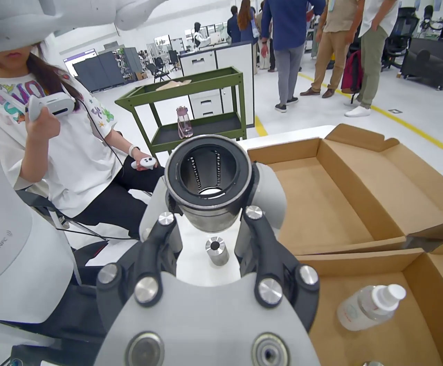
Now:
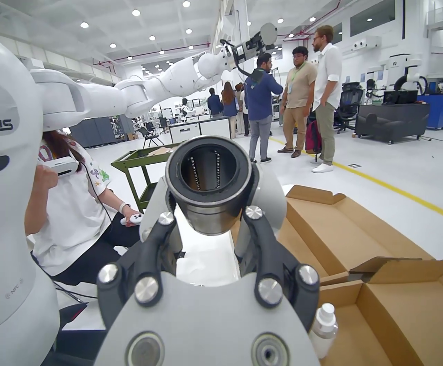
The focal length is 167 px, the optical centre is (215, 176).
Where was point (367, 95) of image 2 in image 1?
[423, 26]
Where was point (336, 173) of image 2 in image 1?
[373, 118]
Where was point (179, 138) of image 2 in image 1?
[191, 70]
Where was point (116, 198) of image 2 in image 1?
[123, 141]
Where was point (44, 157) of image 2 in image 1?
[36, 94]
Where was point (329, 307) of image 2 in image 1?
[397, 290]
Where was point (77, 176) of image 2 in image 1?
[76, 116]
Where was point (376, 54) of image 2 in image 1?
out of view
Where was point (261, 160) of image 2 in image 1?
[287, 100]
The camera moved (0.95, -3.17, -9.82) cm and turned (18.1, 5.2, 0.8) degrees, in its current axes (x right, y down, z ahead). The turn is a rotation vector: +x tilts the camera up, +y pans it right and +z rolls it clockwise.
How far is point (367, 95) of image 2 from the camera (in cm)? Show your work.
Same point in image 1: (423, 26)
Lens distortion: too large to triangulate
Depth: about 302.5 cm
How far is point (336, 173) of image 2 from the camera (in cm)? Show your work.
Same point in image 1: (373, 118)
Lens distortion: too large to triangulate
Depth: about 192.8 cm
